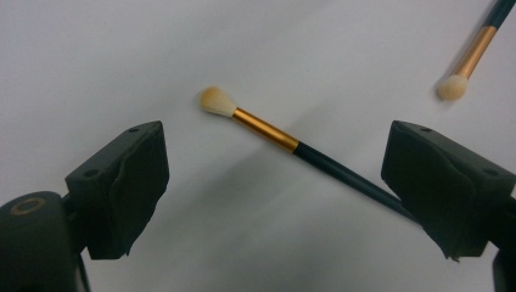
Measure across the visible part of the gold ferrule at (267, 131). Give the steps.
True size ≈ 3.5 cm
Edges: (235, 112), (295, 147)
Apparent size = √((295 - 235)² + (147 - 112)²) = 69 px
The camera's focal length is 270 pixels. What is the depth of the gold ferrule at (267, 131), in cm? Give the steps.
Distance = focal length × true size / apparent size = 270 × 3.5 / 69 = 13.7 cm
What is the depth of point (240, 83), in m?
0.140
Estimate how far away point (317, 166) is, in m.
0.139
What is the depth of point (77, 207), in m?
0.063
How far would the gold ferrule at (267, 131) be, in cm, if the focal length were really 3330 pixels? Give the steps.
Distance = focal length × true size / apparent size = 3330 × 3.5 / 69 = 168.9 cm
